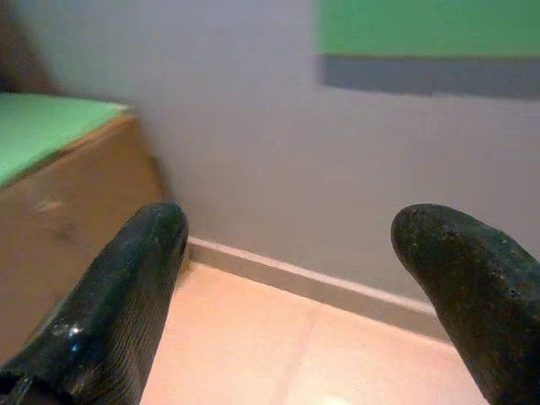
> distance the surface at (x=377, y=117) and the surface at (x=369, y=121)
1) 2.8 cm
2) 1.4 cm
2) 1.4 cm
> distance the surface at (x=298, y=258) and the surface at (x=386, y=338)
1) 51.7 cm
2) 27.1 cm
2) 27.1 cm
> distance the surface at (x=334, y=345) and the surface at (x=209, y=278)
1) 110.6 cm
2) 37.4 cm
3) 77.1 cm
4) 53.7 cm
2) 37.4 cm
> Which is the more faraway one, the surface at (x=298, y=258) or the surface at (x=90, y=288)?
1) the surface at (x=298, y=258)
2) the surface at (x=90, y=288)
1) the surface at (x=298, y=258)
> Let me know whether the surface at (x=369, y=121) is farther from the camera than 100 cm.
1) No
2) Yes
1) No
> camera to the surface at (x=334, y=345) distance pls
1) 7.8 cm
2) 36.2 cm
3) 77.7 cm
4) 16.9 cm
3) 77.7 cm
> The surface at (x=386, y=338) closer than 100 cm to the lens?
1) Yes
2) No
1) Yes
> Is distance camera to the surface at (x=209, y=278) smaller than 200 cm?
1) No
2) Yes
2) Yes
